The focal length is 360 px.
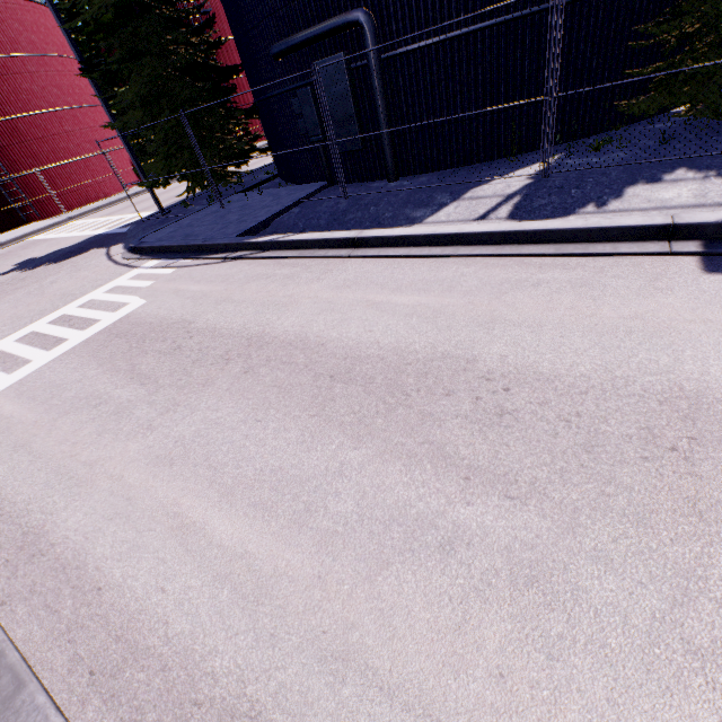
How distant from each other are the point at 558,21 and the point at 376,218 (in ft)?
16.0

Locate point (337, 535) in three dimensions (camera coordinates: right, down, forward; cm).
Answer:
(-18, 134, 277)

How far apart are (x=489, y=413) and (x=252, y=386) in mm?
2835

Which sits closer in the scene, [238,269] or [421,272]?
[421,272]

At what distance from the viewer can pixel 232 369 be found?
4.97m

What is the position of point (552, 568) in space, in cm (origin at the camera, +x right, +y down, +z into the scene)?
(121, 131, 228)

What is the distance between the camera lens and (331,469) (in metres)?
3.27

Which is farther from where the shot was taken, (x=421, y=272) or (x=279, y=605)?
(x=421, y=272)

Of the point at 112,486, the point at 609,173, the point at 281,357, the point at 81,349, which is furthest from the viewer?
the point at 609,173

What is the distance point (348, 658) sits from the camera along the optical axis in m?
2.16

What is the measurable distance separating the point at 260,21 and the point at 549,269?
40.2ft

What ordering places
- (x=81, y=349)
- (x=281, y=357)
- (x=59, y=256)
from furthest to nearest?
(x=59, y=256), (x=81, y=349), (x=281, y=357)

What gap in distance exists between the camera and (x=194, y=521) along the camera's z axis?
3.16 m

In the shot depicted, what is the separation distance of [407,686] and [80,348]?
7560 mm

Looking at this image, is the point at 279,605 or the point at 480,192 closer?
the point at 279,605

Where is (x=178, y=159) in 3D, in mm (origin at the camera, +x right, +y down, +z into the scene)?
(-6959, -7692, 13789)

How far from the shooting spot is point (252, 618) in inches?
96.4

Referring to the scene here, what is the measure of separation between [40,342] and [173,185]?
23857 mm

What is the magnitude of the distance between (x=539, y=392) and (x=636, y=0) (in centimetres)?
1106

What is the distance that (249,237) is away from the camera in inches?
357

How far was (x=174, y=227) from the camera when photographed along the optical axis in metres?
12.5

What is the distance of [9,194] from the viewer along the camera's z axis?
2533 cm

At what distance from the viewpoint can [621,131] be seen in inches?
379
